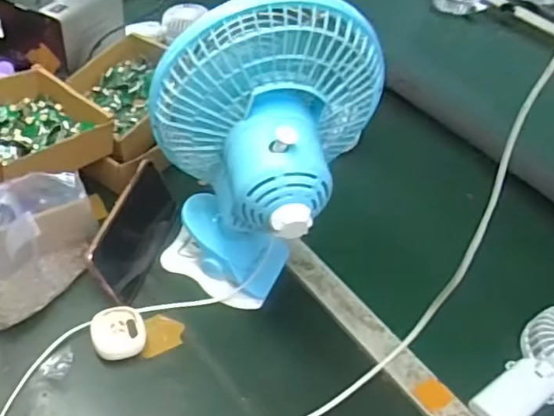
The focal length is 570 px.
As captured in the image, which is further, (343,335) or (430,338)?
(430,338)

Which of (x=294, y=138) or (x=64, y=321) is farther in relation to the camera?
(x=64, y=321)

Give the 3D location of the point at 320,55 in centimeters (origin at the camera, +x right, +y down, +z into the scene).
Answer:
(3.3, -12.4, 50.4)

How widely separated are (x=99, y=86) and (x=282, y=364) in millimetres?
448

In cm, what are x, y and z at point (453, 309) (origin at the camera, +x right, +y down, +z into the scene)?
(23.6, 14.2, 82.5)

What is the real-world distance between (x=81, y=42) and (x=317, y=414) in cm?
56.3

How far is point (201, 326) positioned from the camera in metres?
0.602

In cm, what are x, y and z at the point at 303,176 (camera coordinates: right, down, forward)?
(2.0, -2.4, 48.6)

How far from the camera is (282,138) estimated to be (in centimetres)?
48.2

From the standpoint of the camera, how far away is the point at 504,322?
812 mm

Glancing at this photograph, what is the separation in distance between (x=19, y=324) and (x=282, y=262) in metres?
0.298

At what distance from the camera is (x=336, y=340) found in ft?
2.021

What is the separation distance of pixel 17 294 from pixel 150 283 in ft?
0.474

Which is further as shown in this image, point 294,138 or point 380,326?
point 380,326

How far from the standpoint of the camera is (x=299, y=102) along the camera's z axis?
1.747ft

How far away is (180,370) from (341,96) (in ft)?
0.993

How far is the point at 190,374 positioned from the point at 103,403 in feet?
0.299

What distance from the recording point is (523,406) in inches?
23.07

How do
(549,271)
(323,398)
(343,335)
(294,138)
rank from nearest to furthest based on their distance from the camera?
(294,138) → (323,398) → (343,335) → (549,271)

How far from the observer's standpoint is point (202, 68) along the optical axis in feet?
1.605

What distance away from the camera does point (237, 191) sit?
50.0 cm

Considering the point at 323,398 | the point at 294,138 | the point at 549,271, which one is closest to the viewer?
the point at 294,138

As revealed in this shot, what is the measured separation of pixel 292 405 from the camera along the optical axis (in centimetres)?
54.4
